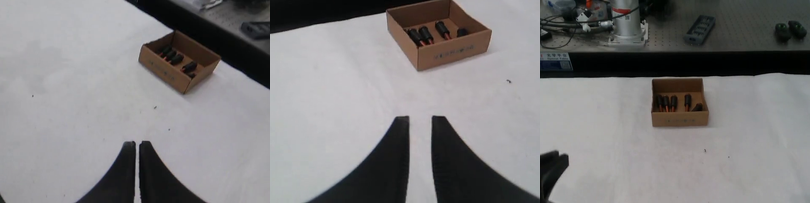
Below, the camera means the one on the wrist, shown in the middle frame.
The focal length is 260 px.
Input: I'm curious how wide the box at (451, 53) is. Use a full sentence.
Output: The span of the box at (451, 53) from edge to edge is 6.5 inches.
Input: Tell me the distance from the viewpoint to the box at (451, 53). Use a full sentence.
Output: The box at (451, 53) sits 17.6 inches from the camera.
